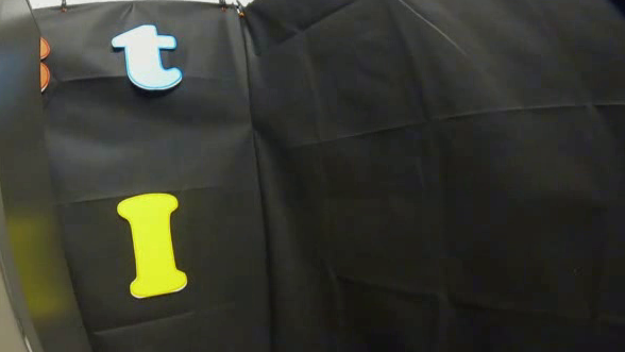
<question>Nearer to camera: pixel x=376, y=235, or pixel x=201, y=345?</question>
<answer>pixel x=376, y=235</answer>
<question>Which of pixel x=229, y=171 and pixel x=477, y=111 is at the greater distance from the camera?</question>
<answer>pixel x=229, y=171</answer>
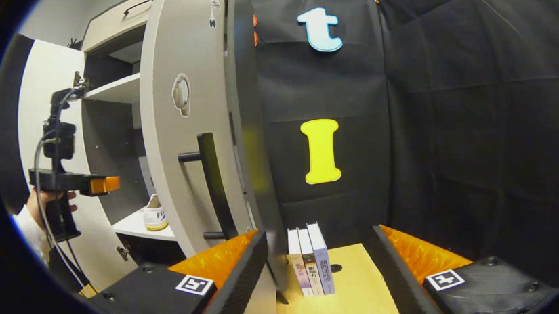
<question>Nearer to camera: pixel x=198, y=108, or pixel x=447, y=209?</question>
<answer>pixel x=198, y=108</answer>
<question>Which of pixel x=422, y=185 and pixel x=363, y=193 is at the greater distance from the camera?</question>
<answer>pixel x=363, y=193</answer>
